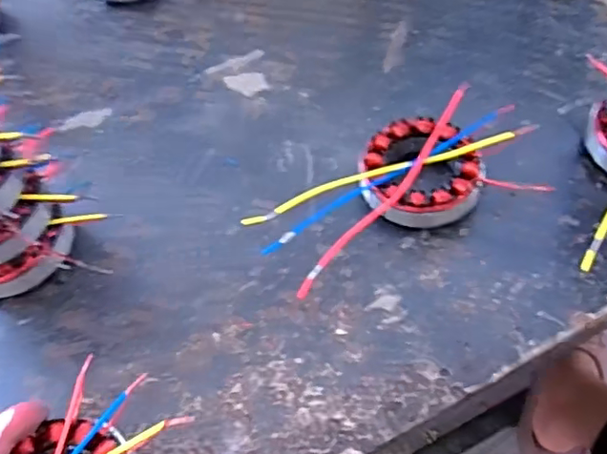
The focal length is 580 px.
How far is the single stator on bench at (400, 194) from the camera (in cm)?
42.3
